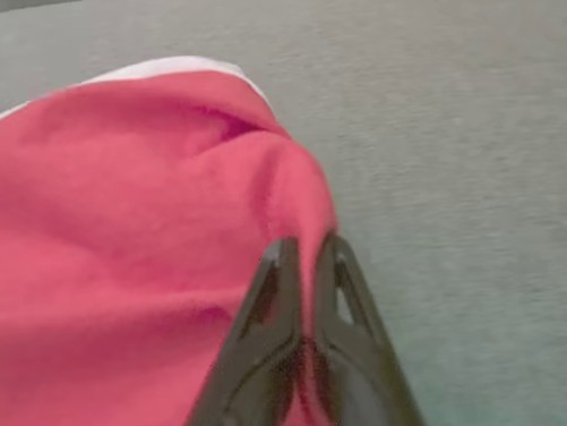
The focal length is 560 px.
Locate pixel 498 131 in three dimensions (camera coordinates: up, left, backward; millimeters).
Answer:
(34, -90, -232)

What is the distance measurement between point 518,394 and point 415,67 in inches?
6.23

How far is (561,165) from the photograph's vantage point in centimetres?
21.9

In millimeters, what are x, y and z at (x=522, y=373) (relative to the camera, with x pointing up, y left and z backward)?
(-49, -73, -169)

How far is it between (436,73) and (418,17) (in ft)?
0.165

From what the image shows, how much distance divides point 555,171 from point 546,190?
0.040 ft

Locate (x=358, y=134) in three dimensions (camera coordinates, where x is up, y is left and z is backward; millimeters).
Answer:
(33, -31, -234)

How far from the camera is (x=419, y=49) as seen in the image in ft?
0.898

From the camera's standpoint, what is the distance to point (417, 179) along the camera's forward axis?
0.217 meters

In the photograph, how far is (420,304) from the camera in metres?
0.185

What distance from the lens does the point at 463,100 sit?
0.809 ft

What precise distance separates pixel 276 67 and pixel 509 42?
0.384ft

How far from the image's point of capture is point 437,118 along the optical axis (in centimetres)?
23.9

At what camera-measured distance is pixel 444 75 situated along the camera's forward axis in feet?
0.848

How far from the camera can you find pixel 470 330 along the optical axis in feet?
0.586

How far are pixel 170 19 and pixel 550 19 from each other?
201mm

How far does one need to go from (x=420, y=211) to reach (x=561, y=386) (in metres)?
0.075

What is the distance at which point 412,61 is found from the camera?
0.267m
